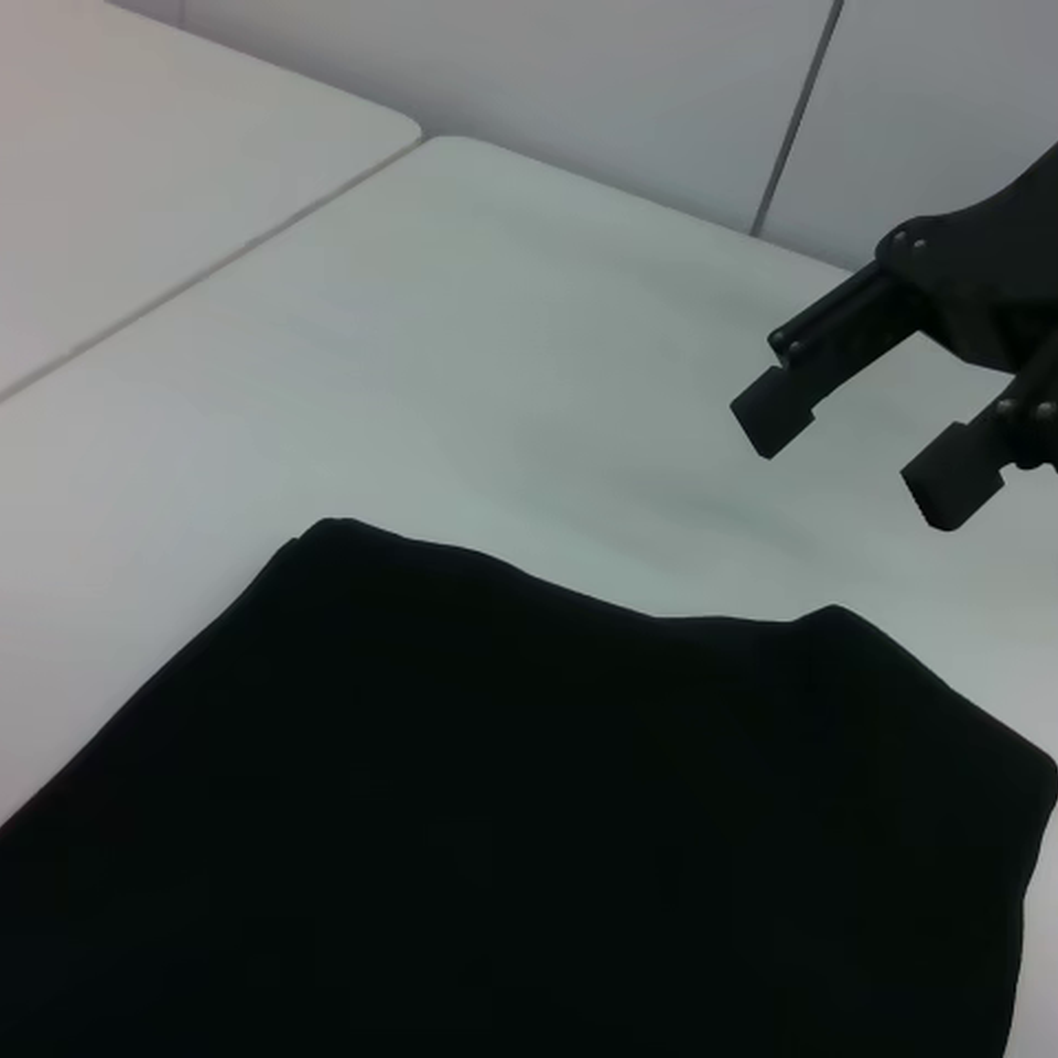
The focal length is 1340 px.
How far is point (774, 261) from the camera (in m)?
0.765
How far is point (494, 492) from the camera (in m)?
0.512
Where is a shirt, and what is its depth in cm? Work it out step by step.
Pixel: (492, 816)
Opposite edges: (40, 789), (1056, 789)
Size in pixels = 1056 - 40 = 1016 px
Physical size: about 30.5 cm
Distance = focal length * physical size / size in pixels = 1340 * 30.5 / 1016 = 40.2 cm
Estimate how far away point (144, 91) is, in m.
0.753
